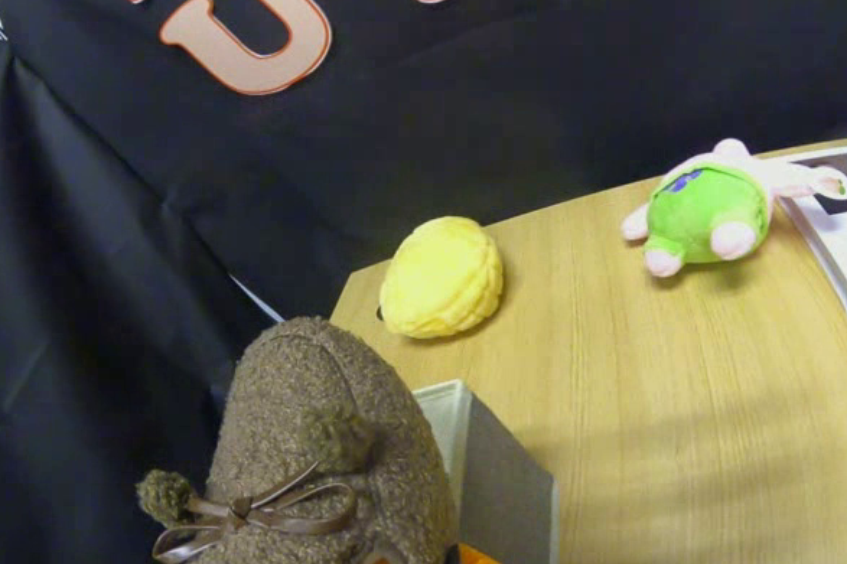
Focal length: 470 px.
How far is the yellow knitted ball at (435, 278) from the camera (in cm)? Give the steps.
Physical size ~ 14.8 cm
Opposite edges: (379, 292), (500, 262)
Apparent size = sqrt((500 - 379)**2 + (292 - 262)**2) = 125 px
Distance = focal length * physical size / apparent size = 470 * 14.8 / 125 = 55.6 cm
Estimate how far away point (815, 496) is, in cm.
24.3
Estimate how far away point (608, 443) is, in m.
0.38
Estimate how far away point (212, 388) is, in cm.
92.5
